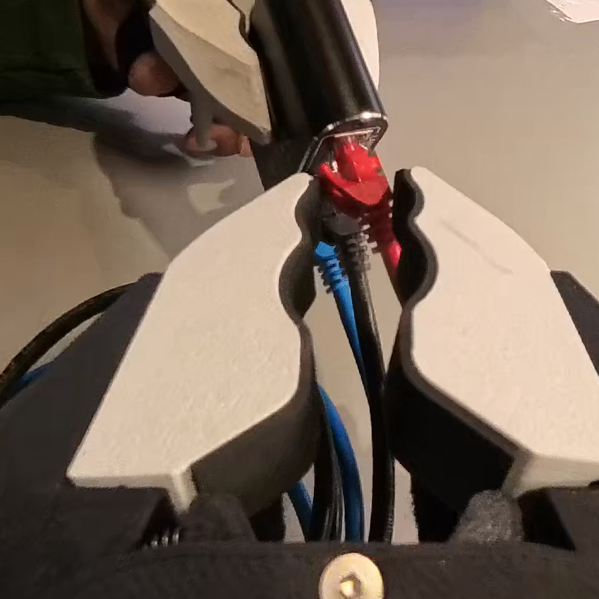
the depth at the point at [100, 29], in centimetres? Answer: Roughly 24.7 centimetres.
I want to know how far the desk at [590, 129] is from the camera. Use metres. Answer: Estimated at 0.358 metres.
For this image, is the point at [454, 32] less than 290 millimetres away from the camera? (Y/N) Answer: N.
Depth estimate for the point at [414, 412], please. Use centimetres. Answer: Approximately 7.4 centimetres.
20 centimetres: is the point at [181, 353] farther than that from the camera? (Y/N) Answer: N.
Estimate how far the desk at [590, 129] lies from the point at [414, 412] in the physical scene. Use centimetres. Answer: Roughly 37.4 centimetres.
